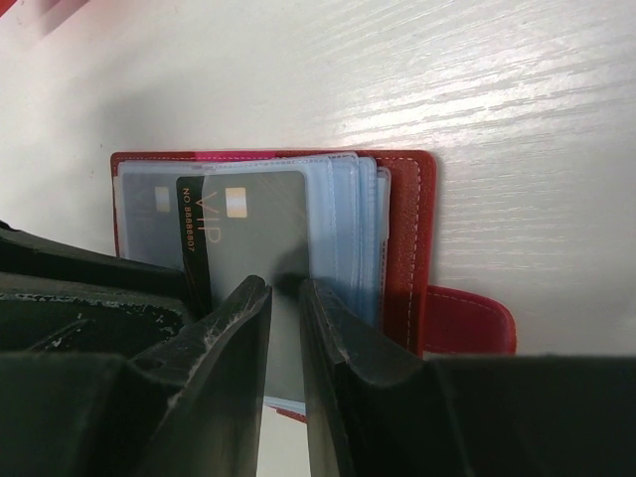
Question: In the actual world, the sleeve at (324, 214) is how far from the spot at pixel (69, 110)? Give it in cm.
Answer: 17.4 cm.

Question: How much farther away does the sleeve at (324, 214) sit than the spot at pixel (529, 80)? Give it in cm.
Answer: 3.0 cm.

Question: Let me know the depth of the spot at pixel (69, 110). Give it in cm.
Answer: 22.7 cm.

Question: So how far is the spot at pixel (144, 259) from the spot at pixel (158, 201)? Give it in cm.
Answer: 3.0 cm.

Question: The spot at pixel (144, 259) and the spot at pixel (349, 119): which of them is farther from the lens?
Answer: The spot at pixel (144, 259).

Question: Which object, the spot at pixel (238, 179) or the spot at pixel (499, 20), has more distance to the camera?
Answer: The spot at pixel (238, 179).

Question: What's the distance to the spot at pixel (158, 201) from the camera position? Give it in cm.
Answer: 18.2 cm.

